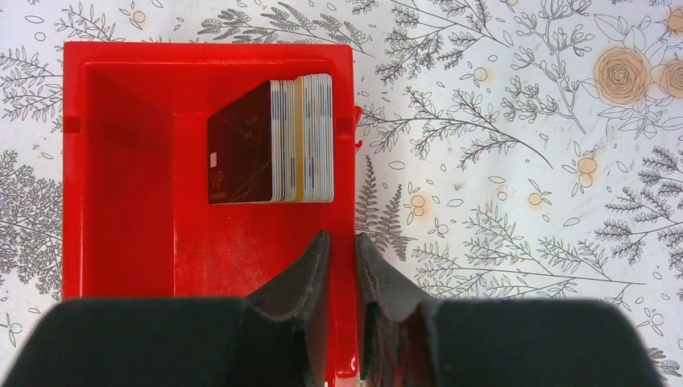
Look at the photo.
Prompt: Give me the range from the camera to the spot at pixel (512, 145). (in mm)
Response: about 228 mm

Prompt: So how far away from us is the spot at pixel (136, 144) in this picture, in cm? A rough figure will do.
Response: about 17 cm

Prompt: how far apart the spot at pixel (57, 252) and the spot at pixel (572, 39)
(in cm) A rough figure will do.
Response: about 36 cm

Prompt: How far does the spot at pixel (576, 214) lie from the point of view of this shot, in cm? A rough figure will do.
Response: about 23 cm

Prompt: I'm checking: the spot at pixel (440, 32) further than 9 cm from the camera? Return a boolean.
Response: true

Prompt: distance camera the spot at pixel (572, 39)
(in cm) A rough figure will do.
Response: about 23 cm

